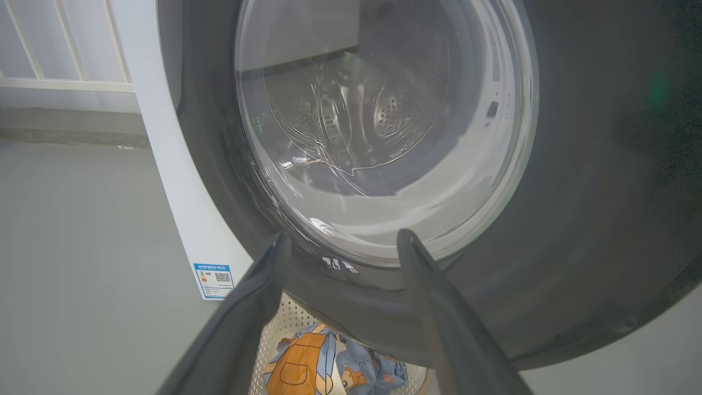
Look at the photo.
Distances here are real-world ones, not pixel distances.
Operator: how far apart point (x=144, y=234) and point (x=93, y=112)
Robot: ~31.6 in
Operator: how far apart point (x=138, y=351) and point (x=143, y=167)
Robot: ~29.8 in
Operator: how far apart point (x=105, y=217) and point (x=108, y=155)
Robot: ~17.6 in
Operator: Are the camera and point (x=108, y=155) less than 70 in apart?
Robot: yes
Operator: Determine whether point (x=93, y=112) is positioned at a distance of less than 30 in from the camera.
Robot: no
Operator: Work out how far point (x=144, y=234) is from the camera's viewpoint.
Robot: ~28.0 in
